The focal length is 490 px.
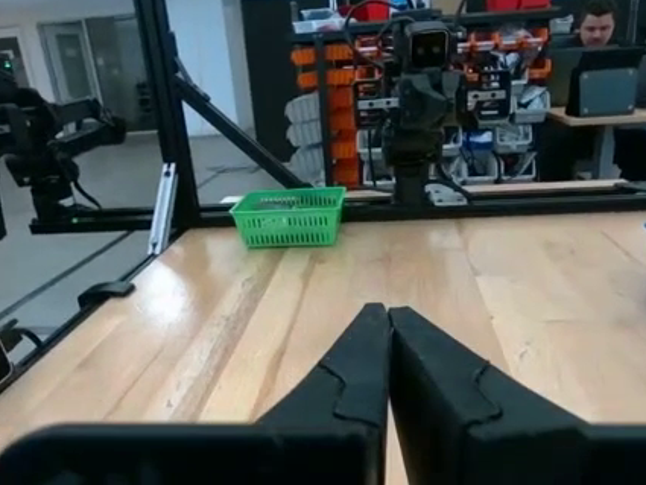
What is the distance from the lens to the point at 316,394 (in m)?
0.07

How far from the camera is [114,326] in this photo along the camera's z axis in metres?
0.51

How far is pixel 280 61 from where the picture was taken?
148.77 inches

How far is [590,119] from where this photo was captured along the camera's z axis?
6.208 ft

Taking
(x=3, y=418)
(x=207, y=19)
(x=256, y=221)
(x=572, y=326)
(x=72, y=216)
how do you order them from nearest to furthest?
(x=3, y=418), (x=572, y=326), (x=256, y=221), (x=72, y=216), (x=207, y=19)

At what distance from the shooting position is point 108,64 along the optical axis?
4.14 meters

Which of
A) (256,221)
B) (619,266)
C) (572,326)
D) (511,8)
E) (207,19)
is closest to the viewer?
(572,326)

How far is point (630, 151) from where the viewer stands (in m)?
2.35

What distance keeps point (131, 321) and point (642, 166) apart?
257.0cm

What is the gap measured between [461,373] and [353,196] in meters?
0.75

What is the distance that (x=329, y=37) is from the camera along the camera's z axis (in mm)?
2329

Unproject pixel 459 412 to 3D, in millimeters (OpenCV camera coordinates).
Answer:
(17, 21, 61)

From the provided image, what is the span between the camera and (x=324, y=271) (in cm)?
60.1

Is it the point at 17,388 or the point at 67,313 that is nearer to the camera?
the point at 17,388

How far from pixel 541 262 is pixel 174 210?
21.05 inches

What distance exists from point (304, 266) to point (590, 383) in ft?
1.14

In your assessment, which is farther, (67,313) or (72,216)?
(72,216)

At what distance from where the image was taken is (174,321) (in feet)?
1.69

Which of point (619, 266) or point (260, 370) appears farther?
point (619, 266)

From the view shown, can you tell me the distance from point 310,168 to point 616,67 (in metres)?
1.42

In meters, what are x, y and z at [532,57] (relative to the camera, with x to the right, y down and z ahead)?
(0.904, -0.799, 2.113)

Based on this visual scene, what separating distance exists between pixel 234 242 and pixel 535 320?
0.43m

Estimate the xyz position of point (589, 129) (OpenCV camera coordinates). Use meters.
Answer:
(1.211, -0.512, 2.226)
